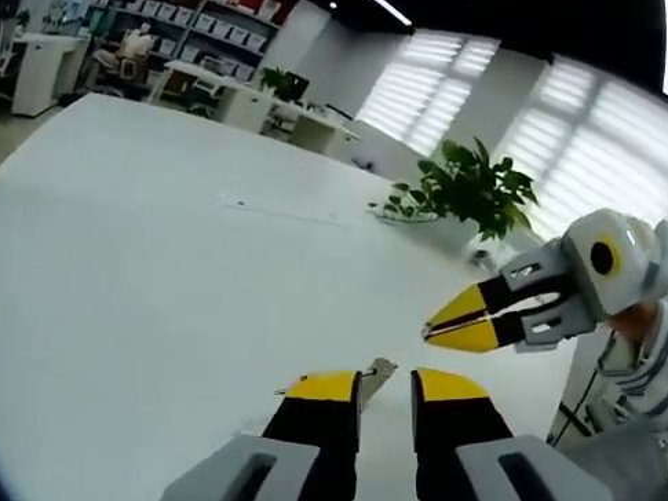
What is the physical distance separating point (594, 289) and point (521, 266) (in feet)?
0.202

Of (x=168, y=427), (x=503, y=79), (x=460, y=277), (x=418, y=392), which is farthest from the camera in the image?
(x=503, y=79)

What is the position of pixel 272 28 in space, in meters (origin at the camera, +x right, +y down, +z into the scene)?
(-1.215, -3.657, 3.752)

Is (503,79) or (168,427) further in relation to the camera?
(503,79)

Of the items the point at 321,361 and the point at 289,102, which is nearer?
the point at 321,361

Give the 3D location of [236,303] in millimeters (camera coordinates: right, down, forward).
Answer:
(-108, 57, 303)

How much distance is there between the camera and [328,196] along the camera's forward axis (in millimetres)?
763

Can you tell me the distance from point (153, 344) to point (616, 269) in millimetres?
350

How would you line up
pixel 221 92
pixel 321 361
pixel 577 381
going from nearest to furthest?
pixel 321 361
pixel 577 381
pixel 221 92

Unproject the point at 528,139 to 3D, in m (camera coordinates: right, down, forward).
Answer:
(1.741, -1.031, 2.088)

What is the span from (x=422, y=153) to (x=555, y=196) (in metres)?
1.615

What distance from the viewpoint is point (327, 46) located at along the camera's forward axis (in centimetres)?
441.5

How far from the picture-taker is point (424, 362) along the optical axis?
1.166ft

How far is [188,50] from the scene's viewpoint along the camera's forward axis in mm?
3375

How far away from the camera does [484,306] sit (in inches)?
7.04

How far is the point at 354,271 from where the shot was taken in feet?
1.594

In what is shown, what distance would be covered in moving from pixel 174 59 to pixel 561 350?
537.8 cm

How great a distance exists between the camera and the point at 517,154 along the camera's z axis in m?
2.173

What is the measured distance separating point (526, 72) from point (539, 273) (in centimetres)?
315.0

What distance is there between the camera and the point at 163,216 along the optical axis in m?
0.355

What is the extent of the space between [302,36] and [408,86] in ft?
7.676

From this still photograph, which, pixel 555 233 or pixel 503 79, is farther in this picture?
pixel 503 79

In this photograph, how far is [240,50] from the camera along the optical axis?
12.391 ft
